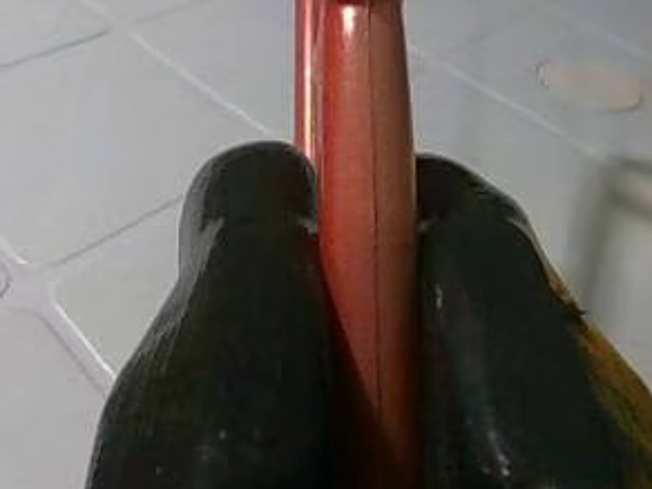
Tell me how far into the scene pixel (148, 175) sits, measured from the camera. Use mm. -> 313
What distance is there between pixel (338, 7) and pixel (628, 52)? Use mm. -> 411
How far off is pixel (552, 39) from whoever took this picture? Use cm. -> 45.5
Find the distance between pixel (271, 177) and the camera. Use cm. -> 8.6
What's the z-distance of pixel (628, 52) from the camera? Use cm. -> 45.7
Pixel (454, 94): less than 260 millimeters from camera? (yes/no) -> No.
